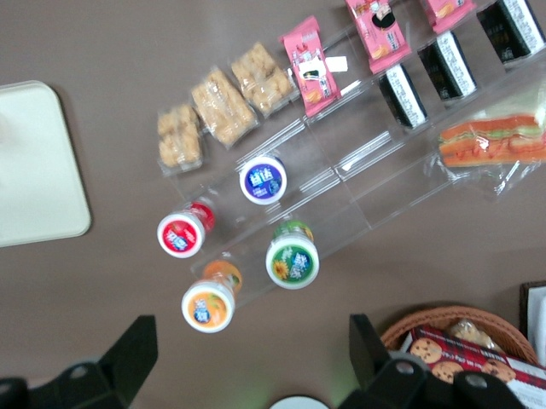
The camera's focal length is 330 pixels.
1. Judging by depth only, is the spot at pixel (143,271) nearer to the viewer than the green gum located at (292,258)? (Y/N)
N
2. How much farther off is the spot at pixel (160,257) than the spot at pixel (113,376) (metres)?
0.493
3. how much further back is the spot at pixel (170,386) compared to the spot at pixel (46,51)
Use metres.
0.118
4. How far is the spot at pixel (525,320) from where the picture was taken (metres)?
0.569
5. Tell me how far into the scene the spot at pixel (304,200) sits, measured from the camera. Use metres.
0.547
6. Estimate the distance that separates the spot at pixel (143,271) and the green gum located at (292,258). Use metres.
0.379
